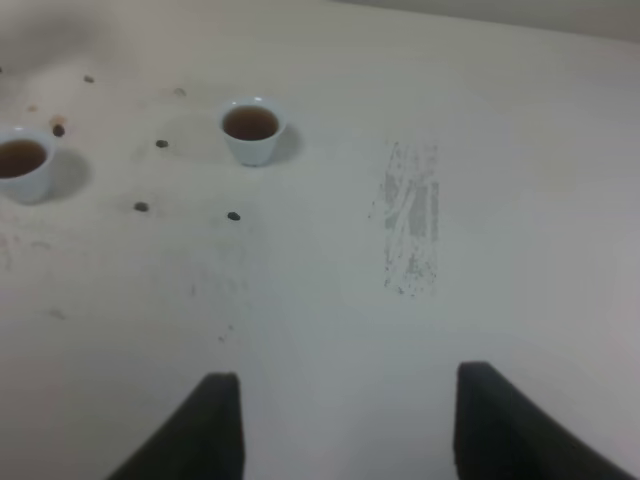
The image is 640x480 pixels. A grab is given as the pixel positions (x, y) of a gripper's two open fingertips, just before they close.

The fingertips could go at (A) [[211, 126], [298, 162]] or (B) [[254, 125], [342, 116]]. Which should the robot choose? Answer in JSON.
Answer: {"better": "A", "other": "finger_hits_object"}

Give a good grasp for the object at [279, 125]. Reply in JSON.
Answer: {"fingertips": [[206, 148], [301, 144]]}

